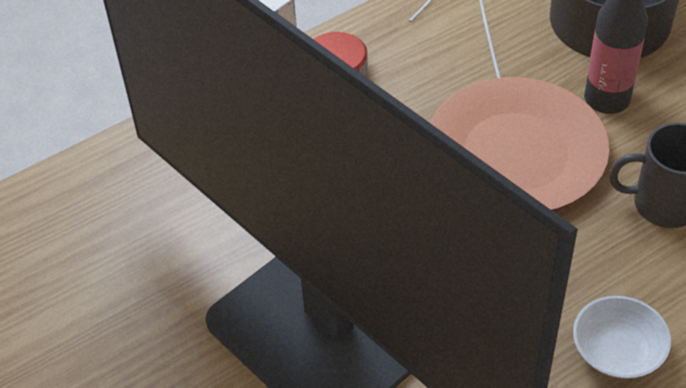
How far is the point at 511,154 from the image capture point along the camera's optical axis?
150.1cm

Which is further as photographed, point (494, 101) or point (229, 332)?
point (494, 101)

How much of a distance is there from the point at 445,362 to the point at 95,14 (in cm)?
170.4

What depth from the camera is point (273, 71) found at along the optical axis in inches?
41.07

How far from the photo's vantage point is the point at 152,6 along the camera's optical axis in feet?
3.804

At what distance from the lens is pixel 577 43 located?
1.604 metres

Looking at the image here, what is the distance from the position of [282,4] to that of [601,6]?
0.409 m

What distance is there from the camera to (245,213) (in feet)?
4.233

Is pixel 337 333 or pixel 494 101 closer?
pixel 337 333

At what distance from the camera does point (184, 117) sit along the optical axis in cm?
126.5

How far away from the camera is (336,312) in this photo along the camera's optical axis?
1.288 meters

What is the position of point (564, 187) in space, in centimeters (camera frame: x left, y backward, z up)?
(-26.8, -145.6, 0.8)

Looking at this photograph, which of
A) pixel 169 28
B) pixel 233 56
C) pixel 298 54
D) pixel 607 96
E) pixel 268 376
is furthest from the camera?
pixel 607 96

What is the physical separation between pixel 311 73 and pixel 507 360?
0.293 m

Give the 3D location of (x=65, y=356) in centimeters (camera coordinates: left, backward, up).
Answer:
(31.0, -134.3, -18.2)

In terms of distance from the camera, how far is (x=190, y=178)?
1.356 meters

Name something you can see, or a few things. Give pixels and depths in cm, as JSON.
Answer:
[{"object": "mug", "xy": [657, 179], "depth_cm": 137.6}, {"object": "bowl", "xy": [621, 336], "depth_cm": 132.9}]

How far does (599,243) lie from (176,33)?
0.570 meters
